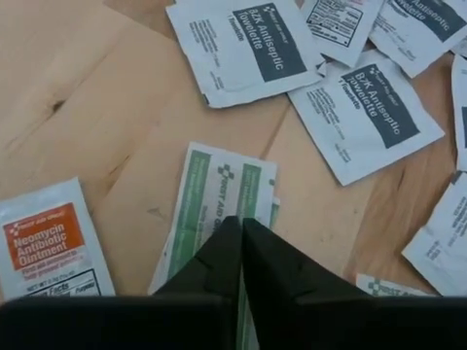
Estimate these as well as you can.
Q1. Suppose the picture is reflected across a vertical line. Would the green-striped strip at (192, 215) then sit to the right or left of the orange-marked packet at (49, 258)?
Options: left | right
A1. left

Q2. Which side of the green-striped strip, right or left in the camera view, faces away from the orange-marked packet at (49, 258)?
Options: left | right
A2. right

